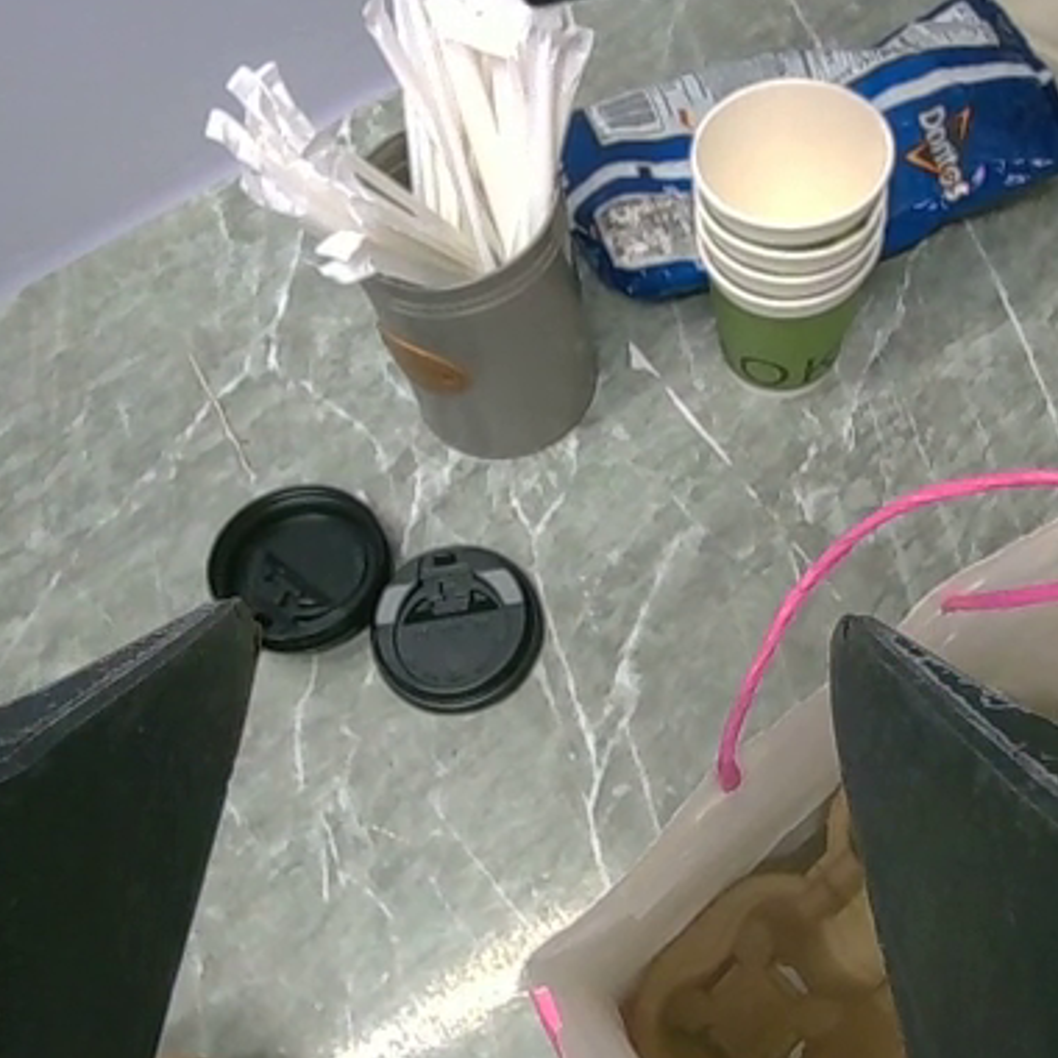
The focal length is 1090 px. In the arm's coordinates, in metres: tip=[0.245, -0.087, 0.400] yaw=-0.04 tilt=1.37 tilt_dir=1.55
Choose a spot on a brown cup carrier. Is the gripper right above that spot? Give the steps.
Brown cup carrier: at (761, 1017)
Where the gripper would land: (665, 942)
Offset right in the picture ≈ 0.039 m
Offset up in the picture ≈ -0.032 m
Picture right, in the arm's axes = (cos(yaw), sin(yaw)) = (cos(-0.04), sin(-0.04)) = (0.999, -0.040)
Picture up, in the arm's axes = (-sin(yaw), cos(yaw)) = (0.040, 0.999)
Move = offset right × picture right + offset up × picture up = 0.039 × (0.999, -0.040) + (-0.032) × (0.040, 0.999) = (0.038, -0.034) m
Goal = tip + move = (0.245, -0.087) + (0.038, -0.034) = (0.283, -0.121) m
Length of the move = √(0.038² + (-0.034)²) = 0.051 m
Lined up (within 0.02 m)? 0.051 ≥ 0.02, so no
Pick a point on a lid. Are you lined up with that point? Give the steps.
Lid: at (458, 619)
Where the gripper would land: (665, 942)
Offset right in the picture ≈ -0.102 m
Offset up in the picture ≈ 0.153 m
Picture right, in the arm's axes = (cos(yaw), sin(yaw)) = (cos(-0.04), sin(-0.04)) = (0.999, -0.040)
Picture up, in the arm's axes = (-sin(yaw), cos(yaw)) = (0.040, 0.999)
Move = offset right × picture right + offset up × picture up = -0.102 × (0.999, -0.040) + 0.153 × (0.040, 0.999) = (-0.096, 0.157) m
Goal = tip + move = (0.245, -0.087) + (-0.096, 0.157) = (0.149, 0.070) m
Length of the move = √((-0.096)² + 0.157²) = 0.184 m
Lined up (within 0.02 m)? 0.184 ≥ 0.02, so no
